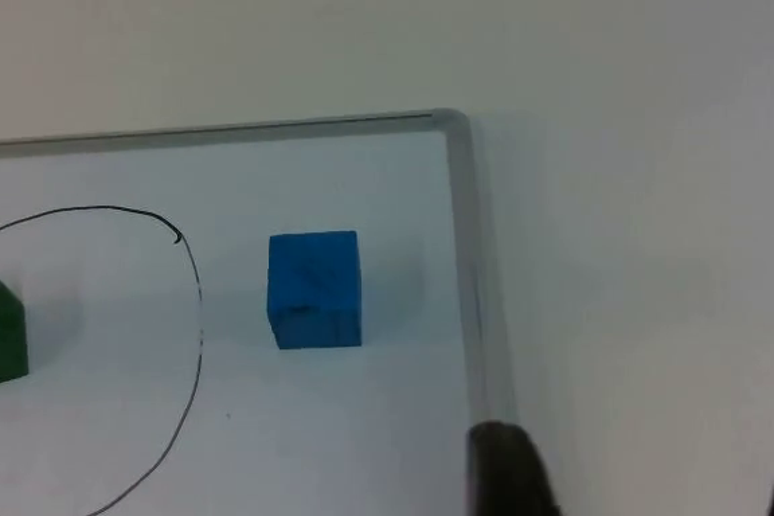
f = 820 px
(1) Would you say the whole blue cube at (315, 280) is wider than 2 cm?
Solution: yes
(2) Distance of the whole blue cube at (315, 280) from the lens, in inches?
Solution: 17.0 in, roughly.
